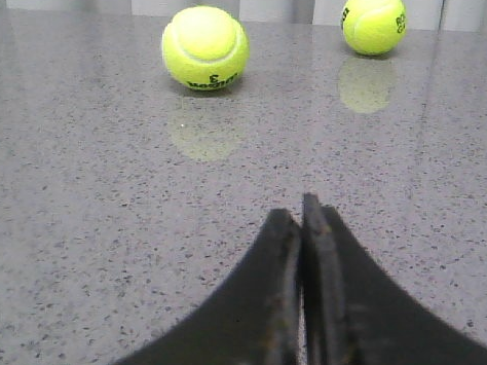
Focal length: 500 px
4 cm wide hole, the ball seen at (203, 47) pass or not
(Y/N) N
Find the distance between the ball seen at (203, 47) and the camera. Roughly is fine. 37 cm
